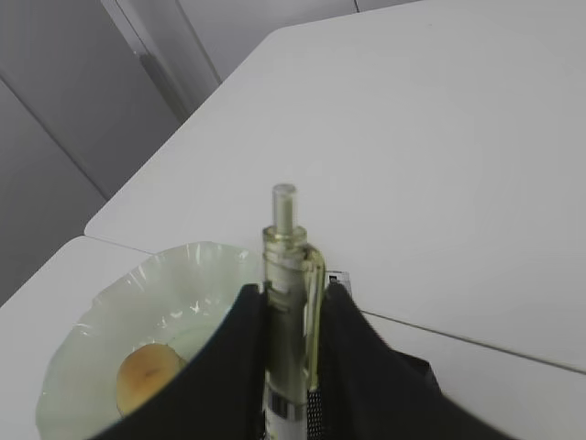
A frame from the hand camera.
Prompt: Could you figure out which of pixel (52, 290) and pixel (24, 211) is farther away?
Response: pixel (24, 211)

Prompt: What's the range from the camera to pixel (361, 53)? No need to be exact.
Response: roughly 75 cm

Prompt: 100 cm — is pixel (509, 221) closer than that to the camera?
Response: yes

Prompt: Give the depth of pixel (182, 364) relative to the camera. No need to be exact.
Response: roughly 35 cm

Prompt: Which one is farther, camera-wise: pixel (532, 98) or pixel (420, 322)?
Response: pixel (532, 98)

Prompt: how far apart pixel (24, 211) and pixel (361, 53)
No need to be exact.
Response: roughly 81 cm

